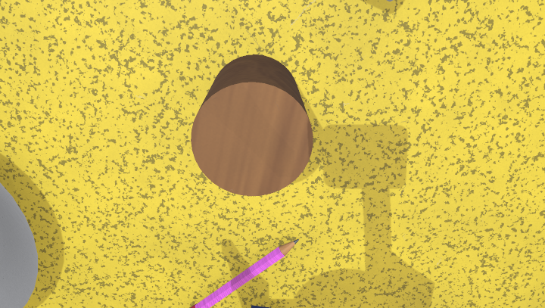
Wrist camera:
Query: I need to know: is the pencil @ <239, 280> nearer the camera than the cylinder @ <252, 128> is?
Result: No
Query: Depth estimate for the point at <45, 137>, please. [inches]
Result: 8.6 inches
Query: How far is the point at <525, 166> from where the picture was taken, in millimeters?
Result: 232 millimeters
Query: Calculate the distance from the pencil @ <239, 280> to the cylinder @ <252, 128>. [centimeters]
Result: 13.5 centimeters
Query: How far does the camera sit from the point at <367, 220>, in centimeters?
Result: 24.4 centimeters
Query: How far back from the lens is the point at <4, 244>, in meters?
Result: 0.237 meters
